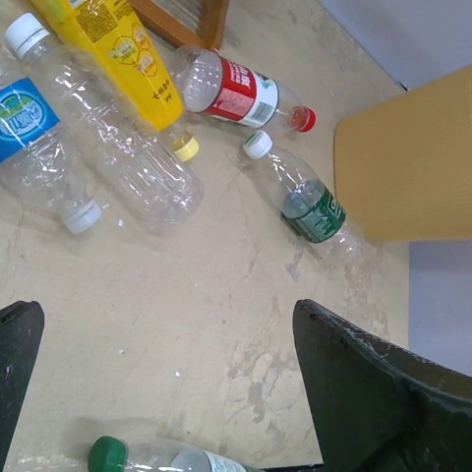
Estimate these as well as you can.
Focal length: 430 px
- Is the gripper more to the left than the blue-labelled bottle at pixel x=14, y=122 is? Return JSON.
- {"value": false}
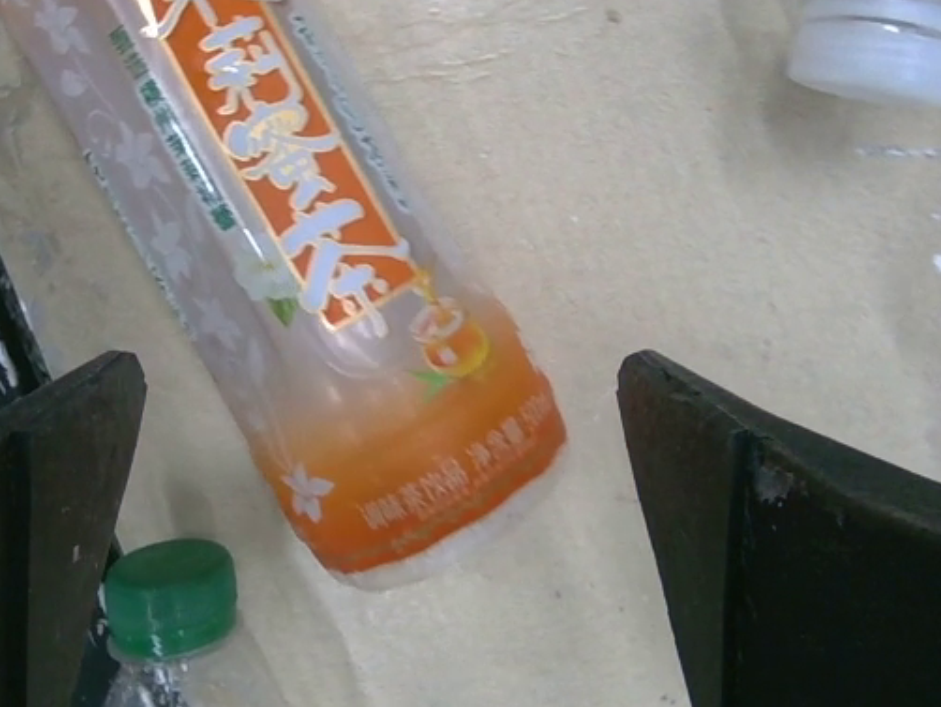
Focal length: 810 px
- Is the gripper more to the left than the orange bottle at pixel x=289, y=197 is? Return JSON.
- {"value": false}
